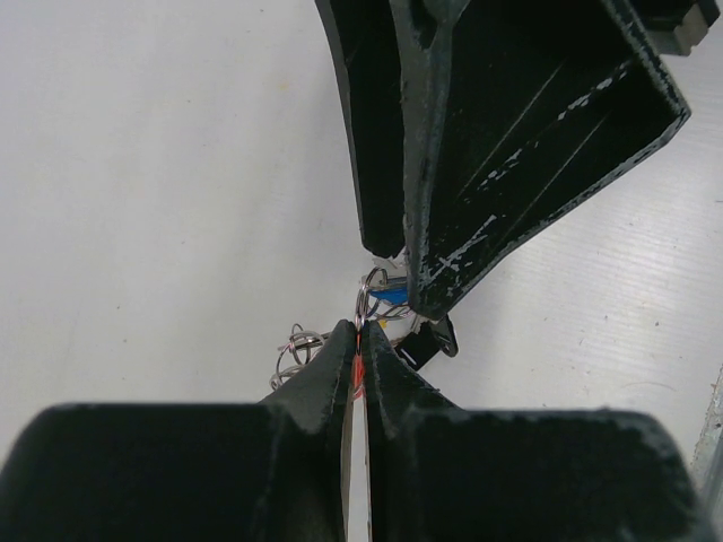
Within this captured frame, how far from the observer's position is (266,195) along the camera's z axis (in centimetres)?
32.8

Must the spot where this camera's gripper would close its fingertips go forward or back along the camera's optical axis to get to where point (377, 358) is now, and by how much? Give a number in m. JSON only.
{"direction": "back", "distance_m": 0.043}

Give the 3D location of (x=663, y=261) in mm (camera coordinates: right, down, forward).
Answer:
(187, -9, 271)

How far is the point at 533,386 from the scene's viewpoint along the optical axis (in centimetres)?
28.4

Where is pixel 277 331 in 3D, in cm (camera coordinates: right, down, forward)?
(-6.1, 4.1, 32.1)

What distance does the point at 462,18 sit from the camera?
0.285ft

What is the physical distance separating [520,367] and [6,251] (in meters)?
0.423

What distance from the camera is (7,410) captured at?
1.205ft

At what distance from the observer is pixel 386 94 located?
0.133 meters

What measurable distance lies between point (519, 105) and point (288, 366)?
0.845 ft

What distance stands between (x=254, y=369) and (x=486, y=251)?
24.4cm

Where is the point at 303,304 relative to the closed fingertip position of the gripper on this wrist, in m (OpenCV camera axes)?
(-0.042, 0.003, 0.169)

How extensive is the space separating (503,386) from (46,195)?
0.391 m

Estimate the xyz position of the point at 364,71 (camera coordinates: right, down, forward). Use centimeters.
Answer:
(0.1, -5.9, 12.8)

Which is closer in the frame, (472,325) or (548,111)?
(548,111)

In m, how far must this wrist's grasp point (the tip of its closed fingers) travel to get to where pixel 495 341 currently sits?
0.168

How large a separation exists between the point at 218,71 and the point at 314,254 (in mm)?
164

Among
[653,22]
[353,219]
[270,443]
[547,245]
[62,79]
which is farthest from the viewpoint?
[62,79]

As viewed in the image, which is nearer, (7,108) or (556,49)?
(556,49)

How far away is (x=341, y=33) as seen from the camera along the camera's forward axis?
0.397 feet

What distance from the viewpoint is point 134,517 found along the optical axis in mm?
30

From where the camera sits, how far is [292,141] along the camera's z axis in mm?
325

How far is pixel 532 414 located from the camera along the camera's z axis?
0.034m

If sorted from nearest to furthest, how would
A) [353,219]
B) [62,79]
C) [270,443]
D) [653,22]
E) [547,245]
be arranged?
[270,443], [653,22], [547,245], [353,219], [62,79]

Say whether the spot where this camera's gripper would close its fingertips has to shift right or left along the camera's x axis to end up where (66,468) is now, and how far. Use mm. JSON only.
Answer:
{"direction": "left", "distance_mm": 21}

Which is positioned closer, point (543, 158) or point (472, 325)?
point (543, 158)
